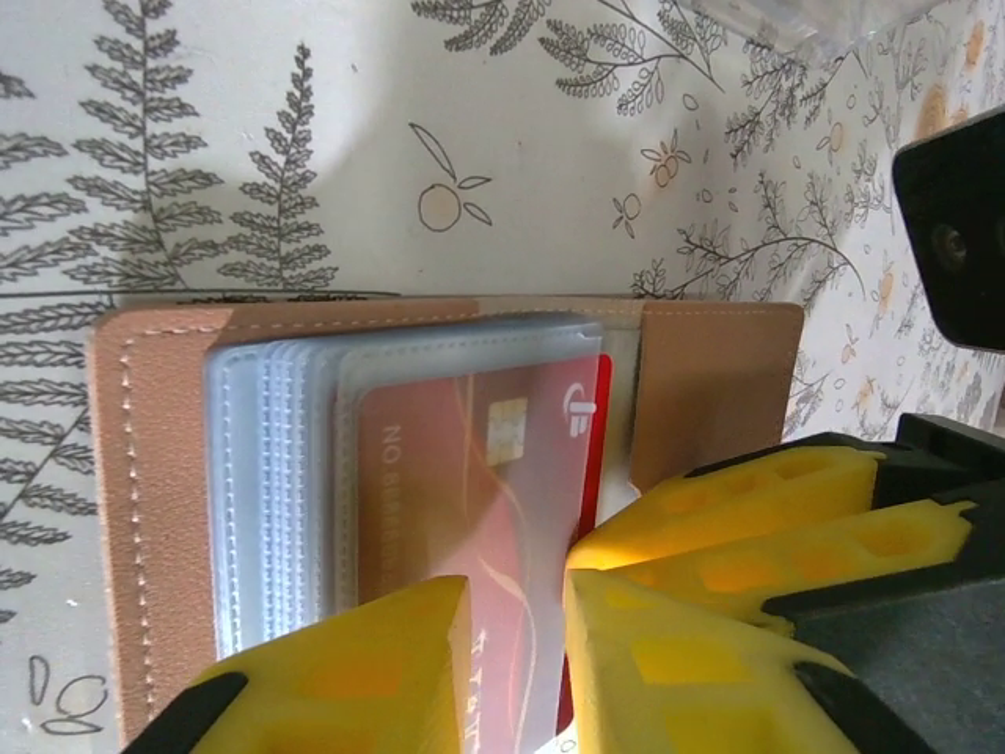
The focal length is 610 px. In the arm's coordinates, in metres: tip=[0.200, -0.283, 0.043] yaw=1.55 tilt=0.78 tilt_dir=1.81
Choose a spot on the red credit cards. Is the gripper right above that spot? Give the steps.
Red credit cards: pixel (457, 472)
Where the gripper would land: (462, 566)
Error right in the image ≈ -0.001 m
Error up in the image ≈ 0.018 m
Image right, in the arm's axes = (cos(yaw), sin(yaw)) = (cos(1.55), sin(1.55)) = (0.021, 1.000)
Image up, in the arm's axes = (-sin(yaw), cos(yaw)) = (-1.000, 0.021)
Move = error right × image right + error up × image up = -0.001 × (0.021, 1.000) + 0.018 × (-1.000, 0.021) = (-0.018, -0.001) m
Target = tip + move = (0.200, -0.283) + (-0.018, -0.001) = (0.182, -0.284) m
Length of the move = √((-0.018)² + (-0.001)²) = 0.018 m
Lined up (within 0.02 m)? 0.018 < 0.02, so yes
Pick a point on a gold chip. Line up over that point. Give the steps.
Gold chip: pixel (504, 426)
Where the gripper would land: (462, 566)
Error right in the image ≈ 0.010 m
Error up in the image ≈ 0.023 m
Image right, in the arm's axes = (cos(yaw), sin(yaw)) = (cos(1.55), sin(1.55)) = (0.021, 1.000)
Image up, in the arm's axes = (-sin(yaw), cos(yaw)) = (-1.000, 0.021)
Move = error right × image right + error up × image up = 0.010 × (0.021, 1.000) + 0.023 × (-1.000, 0.021) = (-0.023, 0.010) m
Target = tip + move = (0.200, -0.283) + (-0.023, 0.010) = (0.177, -0.273) m
Length of the move = √((-0.023)² + 0.010²) = 0.025 m
Already lined up (within 0.02 m)? 0.025 ≥ 0.02, so no
